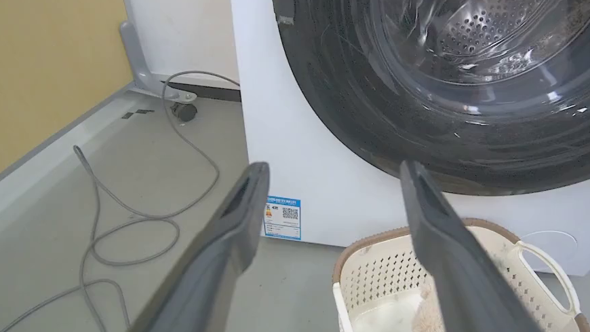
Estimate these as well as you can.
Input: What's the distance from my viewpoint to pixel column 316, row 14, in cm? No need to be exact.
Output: 33 cm.
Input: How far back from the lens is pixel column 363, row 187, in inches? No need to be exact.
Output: 20 in.
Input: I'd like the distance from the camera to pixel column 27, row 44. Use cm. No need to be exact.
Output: 73 cm.
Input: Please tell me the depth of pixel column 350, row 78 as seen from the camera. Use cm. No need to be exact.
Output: 38 cm.
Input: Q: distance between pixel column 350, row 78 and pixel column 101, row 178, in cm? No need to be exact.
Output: 71 cm.
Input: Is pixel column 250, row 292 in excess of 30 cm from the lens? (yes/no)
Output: Yes.
